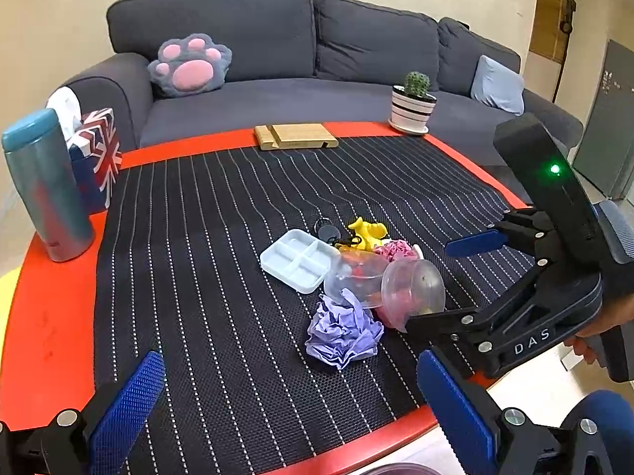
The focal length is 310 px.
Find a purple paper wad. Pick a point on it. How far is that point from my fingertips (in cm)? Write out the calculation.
Where the fingertips would meet: at (289, 347), depth ≈ 13.1 cm
Purple paper wad: at (343, 333), depth ≈ 19.7 cm
Ahead = object depth − fingertip depth = 19.7 − 13.1 = 6.6 cm
Right of the fingertips ≈ 3.5 cm
Down from the fingertips ≈ 0.9 cm
Straight-line distance = √(ahead² + right² + down²) = √(6.6² + 3.5² + 0.9²) = 7.5 cm
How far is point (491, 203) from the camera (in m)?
0.39
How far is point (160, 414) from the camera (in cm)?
17.8
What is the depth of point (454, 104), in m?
1.01
